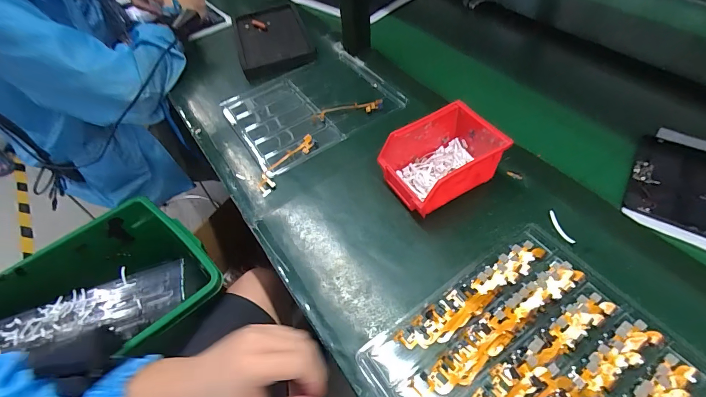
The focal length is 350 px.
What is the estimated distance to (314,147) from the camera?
22.66 inches

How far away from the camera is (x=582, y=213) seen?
45.3 cm

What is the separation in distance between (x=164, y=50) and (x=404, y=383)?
2.611ft

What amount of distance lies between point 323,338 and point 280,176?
0.263 metres

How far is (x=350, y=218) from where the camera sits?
0.480 m

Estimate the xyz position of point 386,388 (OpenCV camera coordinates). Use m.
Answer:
(0.034, 0.190, 0.355)

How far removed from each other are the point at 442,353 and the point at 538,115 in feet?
1.412

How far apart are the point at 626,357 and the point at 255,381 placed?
1.153 feet

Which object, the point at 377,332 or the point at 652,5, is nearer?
the point at 377,332

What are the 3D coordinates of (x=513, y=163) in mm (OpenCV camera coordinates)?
(231, -50, 510)

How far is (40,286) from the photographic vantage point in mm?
725

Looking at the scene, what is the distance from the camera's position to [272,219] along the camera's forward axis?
500 millimetres

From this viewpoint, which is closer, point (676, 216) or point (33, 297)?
point (676, 216)

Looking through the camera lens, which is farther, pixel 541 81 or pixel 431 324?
pixel 541 81

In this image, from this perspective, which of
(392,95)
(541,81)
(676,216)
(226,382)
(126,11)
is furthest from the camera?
(126,11)

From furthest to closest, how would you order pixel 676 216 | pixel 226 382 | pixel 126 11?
pixel 126 11 > pixel 676 216 > pixel 226 382

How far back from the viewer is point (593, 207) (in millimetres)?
453

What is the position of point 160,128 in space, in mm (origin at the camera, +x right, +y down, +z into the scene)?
(-560, -204, 1029)

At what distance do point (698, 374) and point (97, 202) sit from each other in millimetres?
1298

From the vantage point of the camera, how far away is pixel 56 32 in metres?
0.660

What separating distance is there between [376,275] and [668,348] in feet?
0.979

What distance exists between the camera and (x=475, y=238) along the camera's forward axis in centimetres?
44.2

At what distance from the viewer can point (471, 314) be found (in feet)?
1.260
